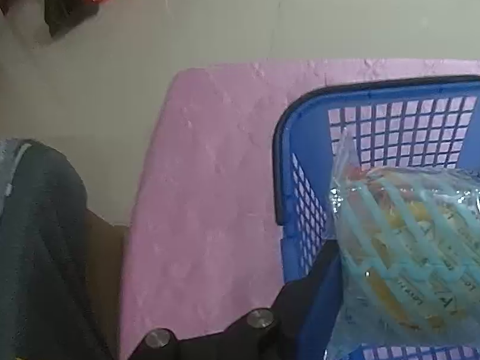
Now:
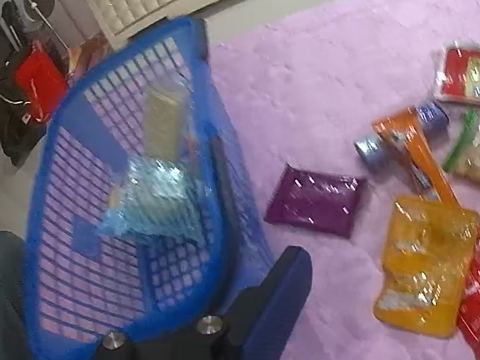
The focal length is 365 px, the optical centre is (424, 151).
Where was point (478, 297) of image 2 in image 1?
out of view
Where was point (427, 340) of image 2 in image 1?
out of view
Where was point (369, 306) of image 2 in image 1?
out of view
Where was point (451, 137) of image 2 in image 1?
out of view
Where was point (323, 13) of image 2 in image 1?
out of view
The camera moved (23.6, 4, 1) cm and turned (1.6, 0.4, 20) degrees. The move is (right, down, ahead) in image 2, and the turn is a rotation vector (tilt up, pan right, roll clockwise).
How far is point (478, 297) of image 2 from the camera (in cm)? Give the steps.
In image 1: out of view, so can't triangulate
Depth ≈ 21.7 cm
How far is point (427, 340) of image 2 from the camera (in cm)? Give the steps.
In image 1: out of view, so can't triangulate
Depth ≈ 20.9 cm
